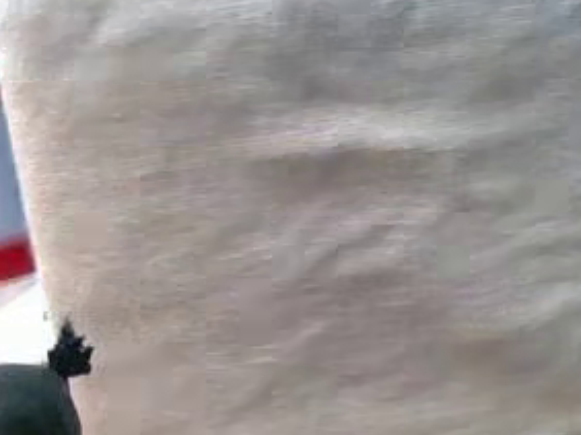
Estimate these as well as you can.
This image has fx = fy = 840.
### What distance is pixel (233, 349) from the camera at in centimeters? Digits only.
28.2

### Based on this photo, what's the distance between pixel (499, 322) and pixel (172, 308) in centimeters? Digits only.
11.0

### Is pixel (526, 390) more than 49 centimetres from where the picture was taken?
No

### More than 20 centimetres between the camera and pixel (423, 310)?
Yes

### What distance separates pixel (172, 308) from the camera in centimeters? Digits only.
28.1

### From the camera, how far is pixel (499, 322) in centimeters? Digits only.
27.9

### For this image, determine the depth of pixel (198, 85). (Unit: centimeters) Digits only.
27.1

